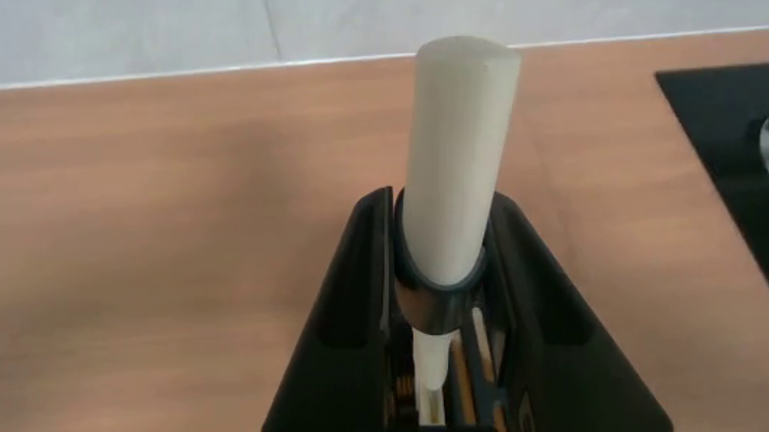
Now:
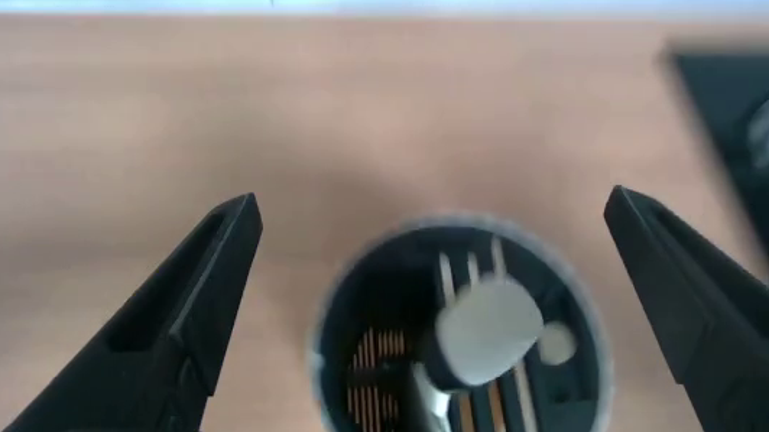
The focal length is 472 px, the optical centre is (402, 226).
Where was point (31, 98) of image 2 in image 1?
[64, 165]
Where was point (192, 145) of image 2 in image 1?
[214, 199]
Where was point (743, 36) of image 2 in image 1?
[734, 57]
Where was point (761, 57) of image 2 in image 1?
[753, 76]
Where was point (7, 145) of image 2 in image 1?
[45, 210]
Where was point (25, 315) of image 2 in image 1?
[66, 371]
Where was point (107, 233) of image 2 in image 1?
[139, 288]
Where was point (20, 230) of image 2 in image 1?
[59, 290]
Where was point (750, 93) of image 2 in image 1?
[745, 112]
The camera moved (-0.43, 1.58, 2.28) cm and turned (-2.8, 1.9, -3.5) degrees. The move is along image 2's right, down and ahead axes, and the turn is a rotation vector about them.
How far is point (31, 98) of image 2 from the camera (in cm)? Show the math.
In image 1: (64, 165)
Lens distortion: too large to triangulate
Depth ≈ 50.1 cm
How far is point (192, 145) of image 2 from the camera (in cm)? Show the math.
In image 1: (214, 199)
Lens distortion: small
Without the rotation = (214, 199) rotated by (2.8, -1.9, 3.5) degrees = (197, 163)
Disparity in y = 163 − 145 = 18 px
Pixels from centre = 163 − 226 = -63 px
Depth = (focal length × move down − pixels from centre × move ahead) / disparity = (472 × 1.58 − (-63) × 2.28) / 18 = (745.76 − (-143.64)) / 18 = 889.4 / 18 = 49.4 cm
